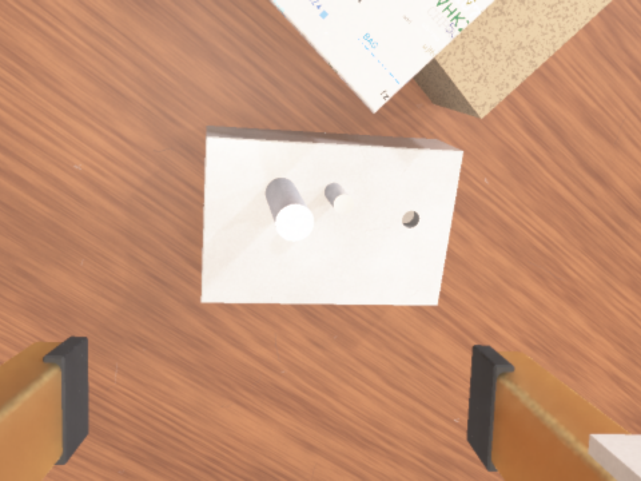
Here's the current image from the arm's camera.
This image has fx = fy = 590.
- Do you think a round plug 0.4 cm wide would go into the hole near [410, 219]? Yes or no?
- yes
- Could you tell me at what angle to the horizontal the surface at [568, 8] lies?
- 0 degrees
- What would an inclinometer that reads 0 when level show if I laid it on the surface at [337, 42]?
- 20 degrees
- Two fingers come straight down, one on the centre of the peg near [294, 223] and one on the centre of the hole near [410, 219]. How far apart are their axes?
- 5.0 cm
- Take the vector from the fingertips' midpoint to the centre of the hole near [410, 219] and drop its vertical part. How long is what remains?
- 6.1 cm
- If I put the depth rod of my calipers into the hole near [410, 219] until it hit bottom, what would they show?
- 0.6 cm
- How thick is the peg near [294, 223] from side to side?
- 1.1 cm
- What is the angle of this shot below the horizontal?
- 68 degrees
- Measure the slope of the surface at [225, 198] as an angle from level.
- 0 degrees
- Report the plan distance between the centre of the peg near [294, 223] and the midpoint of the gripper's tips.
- 3.6 cm
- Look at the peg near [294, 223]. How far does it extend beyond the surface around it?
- 3.6 cm
